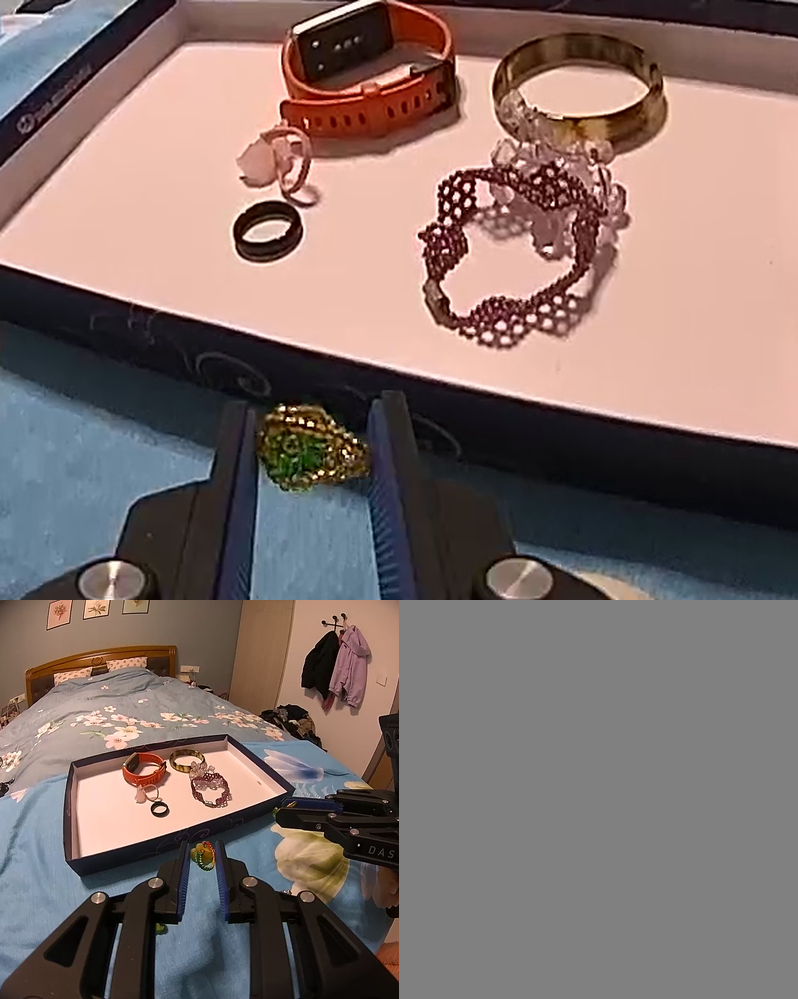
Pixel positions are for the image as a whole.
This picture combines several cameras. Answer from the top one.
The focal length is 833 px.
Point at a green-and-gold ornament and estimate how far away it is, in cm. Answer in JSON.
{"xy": [310, 447], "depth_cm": 13.3}
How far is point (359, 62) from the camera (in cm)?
33.3
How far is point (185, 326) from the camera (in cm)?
20.5
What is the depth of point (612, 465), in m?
0.16
